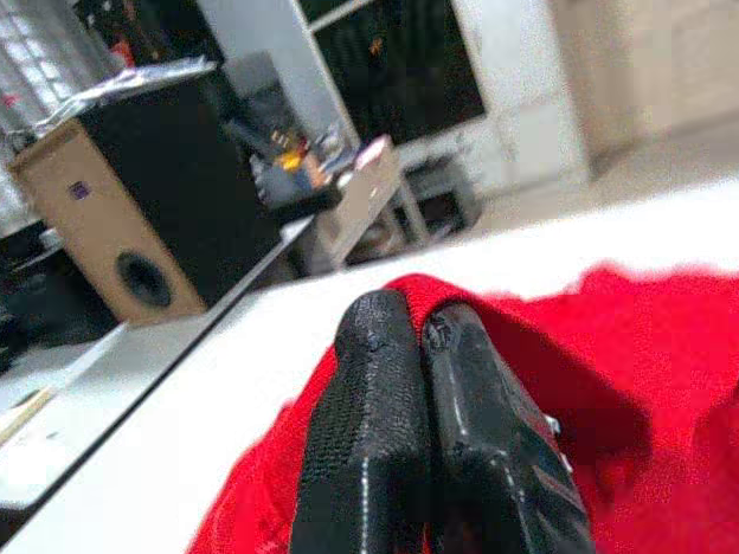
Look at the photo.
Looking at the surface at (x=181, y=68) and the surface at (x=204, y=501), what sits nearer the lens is the surface at (x=204, y=501).
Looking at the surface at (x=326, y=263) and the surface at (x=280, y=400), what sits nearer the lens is the surface at (x=280, y=400).
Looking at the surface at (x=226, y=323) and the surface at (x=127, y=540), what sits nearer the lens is the surface at (x=127, y=540).
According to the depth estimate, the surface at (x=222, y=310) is seven hundred sixty-two millimetres from the camera.
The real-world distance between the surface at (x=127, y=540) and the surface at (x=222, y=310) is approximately four hundred nine millimetres.
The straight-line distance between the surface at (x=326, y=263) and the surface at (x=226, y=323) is three hundred ninety millimetres.
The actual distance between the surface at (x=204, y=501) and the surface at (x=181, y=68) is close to seven hundred seventeen millimetres.
